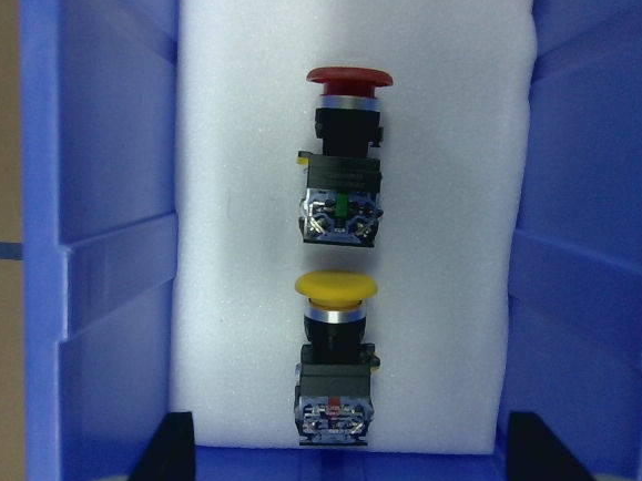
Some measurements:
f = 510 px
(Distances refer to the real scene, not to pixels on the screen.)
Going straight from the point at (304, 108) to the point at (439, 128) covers 66 mm.
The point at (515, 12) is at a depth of 241 mm.
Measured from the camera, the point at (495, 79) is 246 mm away.
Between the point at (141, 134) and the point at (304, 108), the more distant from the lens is the point at (304, 108).
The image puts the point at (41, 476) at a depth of 163 mm.
